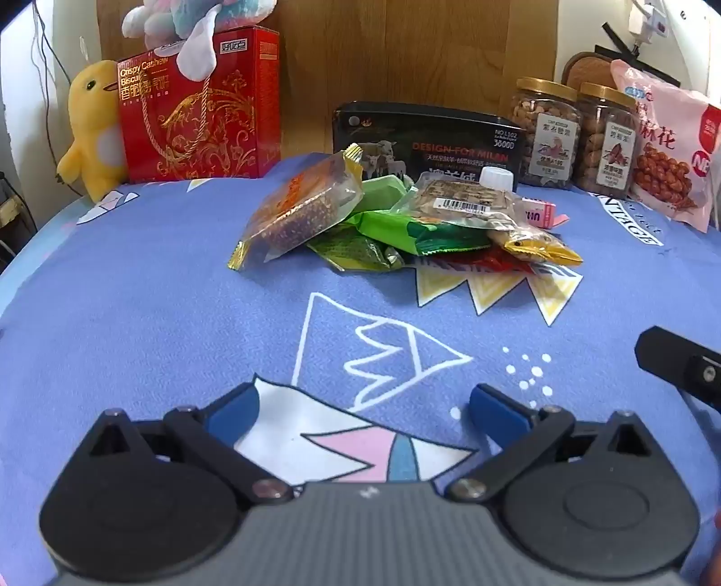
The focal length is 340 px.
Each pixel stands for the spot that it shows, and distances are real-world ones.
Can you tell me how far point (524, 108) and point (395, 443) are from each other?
1.449 feet

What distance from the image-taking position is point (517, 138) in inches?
12.35

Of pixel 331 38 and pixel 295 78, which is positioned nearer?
pixel 331 38

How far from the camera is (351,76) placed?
406mm

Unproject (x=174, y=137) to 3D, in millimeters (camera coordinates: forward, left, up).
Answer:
(336, 249, 220)

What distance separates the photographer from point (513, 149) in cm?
32.2

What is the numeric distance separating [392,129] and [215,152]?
8.71 inches

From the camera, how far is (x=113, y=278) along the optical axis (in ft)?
0.713

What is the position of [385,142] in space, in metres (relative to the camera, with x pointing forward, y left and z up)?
(0.318, -0.017, 0.173)

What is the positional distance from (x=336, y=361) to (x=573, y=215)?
32.1cm

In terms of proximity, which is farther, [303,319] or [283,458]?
[303,319]

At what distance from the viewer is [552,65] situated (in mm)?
364

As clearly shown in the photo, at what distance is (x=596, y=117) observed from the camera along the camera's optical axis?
0.333 meters

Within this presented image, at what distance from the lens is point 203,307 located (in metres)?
0.195

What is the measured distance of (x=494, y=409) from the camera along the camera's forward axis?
113 mm

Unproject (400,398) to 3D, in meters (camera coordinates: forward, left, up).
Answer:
(0.153, -0.015, -0.041)

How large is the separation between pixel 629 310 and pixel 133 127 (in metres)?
0.581

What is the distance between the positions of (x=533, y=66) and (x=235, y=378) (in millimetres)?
565

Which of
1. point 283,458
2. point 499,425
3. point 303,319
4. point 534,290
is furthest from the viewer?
point 534,290

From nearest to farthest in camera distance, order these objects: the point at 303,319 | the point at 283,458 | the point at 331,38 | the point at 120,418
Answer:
the point at 120,418
the point at 283,458
the point at 303,319
the point at 331,38

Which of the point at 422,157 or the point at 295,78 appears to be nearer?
the point at 422,157

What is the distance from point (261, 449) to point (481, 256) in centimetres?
19.4

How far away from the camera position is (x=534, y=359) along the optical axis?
0.169 metres
